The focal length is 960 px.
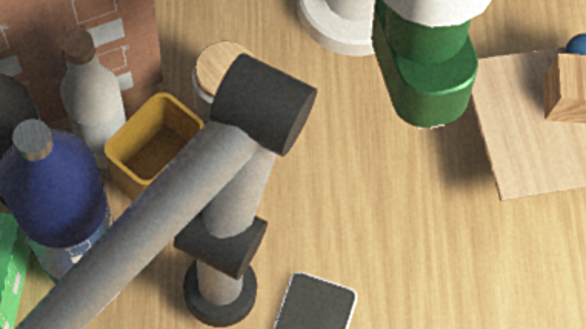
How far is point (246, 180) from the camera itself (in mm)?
796

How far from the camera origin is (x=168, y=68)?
3.798 feet

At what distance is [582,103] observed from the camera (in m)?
1.03

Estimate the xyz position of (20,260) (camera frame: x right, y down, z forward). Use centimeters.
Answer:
(-29.1, 10.3, 101.4)

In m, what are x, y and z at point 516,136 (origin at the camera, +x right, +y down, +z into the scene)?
(0.243, -0.031, 1.062)

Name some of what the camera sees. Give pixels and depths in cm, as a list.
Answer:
- block (577, 88): 103.0 cm
- bottle (54, 194): 81.3 cm

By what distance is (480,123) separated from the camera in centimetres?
106.6

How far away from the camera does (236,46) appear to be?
1.07 metres

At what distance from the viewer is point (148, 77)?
112.4 centimetres

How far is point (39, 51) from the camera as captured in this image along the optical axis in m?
0.98

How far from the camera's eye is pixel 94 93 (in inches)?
37.60
